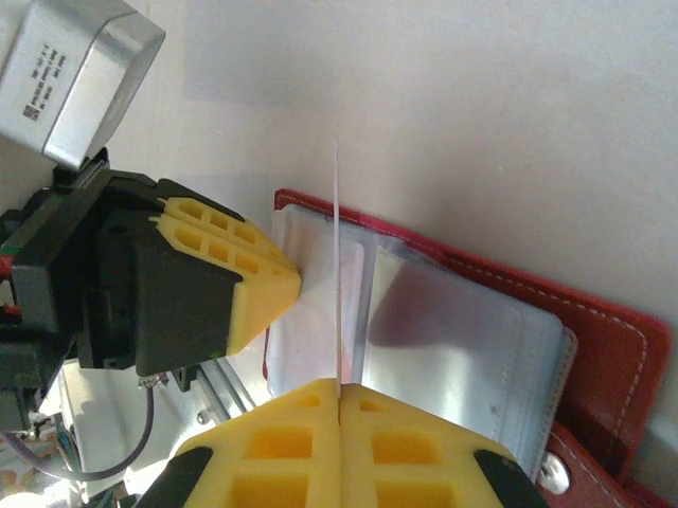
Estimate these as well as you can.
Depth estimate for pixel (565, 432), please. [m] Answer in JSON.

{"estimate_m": 0.103}

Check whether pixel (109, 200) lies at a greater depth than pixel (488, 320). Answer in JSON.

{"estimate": true}

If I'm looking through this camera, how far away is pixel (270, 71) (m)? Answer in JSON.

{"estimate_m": 0.196}

